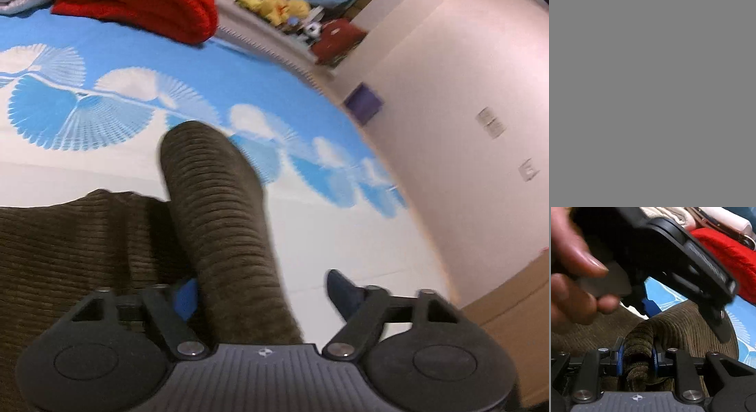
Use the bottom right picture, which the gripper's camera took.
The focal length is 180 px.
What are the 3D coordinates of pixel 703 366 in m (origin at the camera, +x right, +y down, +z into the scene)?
(0.027, 0.031, 0.095)

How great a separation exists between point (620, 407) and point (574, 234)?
0.365 feet

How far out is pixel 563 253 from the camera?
0.358ft

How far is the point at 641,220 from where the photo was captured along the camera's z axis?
112 mm

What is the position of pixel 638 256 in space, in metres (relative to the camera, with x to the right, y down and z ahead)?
(-0.010, -0.039, 0.133)

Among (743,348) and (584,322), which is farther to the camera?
(743,348)

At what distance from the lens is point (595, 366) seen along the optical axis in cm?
8.0

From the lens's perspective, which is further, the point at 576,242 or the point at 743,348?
the point at 743,348

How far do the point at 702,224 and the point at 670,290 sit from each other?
0.599 metres

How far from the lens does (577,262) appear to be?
0.362ft

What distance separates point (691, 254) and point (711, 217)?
3.425 feet

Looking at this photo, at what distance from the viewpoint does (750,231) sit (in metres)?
0.937

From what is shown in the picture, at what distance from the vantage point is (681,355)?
9.8cm

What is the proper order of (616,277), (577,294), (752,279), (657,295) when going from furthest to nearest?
(752,279) → (657,295) → (616,277) → (577,294)

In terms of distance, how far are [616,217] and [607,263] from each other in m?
0.044

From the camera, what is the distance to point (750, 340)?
576mm

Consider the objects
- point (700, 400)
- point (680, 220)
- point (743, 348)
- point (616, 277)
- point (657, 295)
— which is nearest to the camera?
point (700, 400)

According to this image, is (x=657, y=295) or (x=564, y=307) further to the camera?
(x=657, y=295)

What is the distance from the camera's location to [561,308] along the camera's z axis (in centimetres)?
12.8

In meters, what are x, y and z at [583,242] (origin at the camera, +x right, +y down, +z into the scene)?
(-0.047, -0.046, 0.115)

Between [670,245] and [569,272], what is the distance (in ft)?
0.254

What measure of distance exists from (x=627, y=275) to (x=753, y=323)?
70.4 cm

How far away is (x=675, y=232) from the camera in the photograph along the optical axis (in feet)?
0.361
